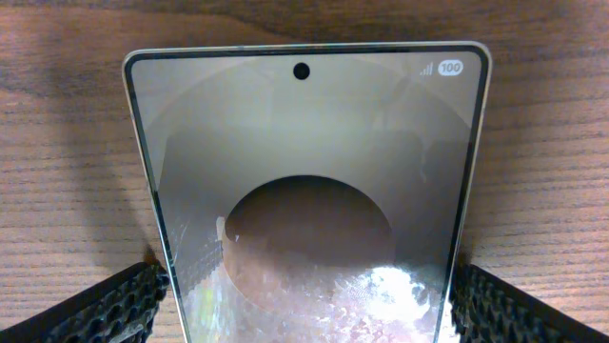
<question>How much distance lies between the surface at (88, 103) and the surface at (462, 256), point to point?</question>
<answer>111 millimeters.</answer>
<question>In this picture, how far from the camera is the surface at (462, 256)?</question>
<answer>92 millimeters.</answer>
<question>The surface at (88, 103) closer than 120 millimeters to the lens?</question>
<answer>Yes.</answer>
<question>Measure the surface at (340, 261) to the surface at (85, 126), straight line.</question>
<answer>77 millimeters.</answer>
<question>I want to know how far the surface at (403, 145) is from the camera.</question>
<answer>76 millimeters.</answer>
<question>What's the spatial distance between the surface at (541, 97) and the surface at (403, 145)?</question>
<answer>36 millimeters.</answer>
<question>How far does the camera sit from the surface at (340, 261)?</question>
<answer>88 millimeters.</answer>
<question>What's the camera's distance to the surface at (421, 288)?</question>
<answer>92 millimeters.</answer>
